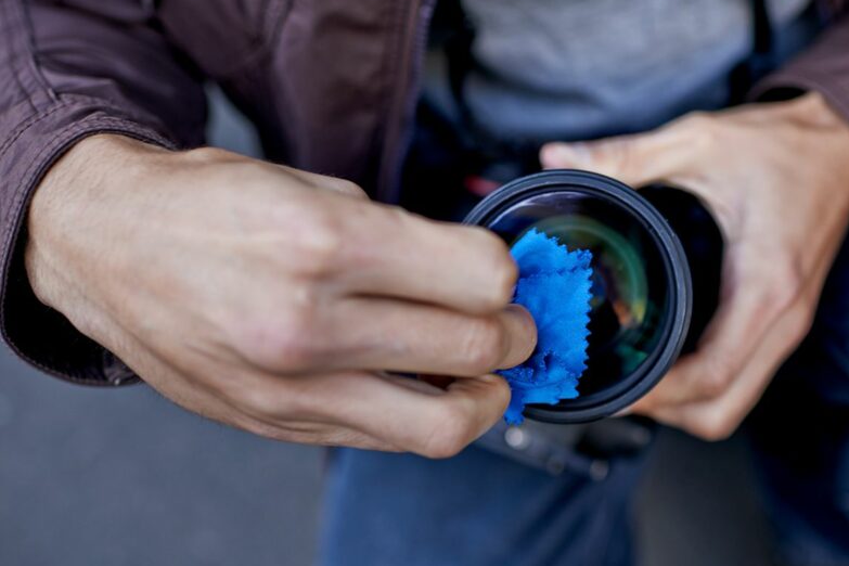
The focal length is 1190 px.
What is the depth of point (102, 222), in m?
0.330
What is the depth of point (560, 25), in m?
0.484
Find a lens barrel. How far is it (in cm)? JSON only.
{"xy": [626, 281], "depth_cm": 41.3}
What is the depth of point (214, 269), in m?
0.306
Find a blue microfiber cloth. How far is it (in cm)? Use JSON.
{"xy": [553, 320], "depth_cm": 35.8}
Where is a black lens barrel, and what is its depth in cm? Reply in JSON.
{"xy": [677, 256], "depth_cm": 37.6}
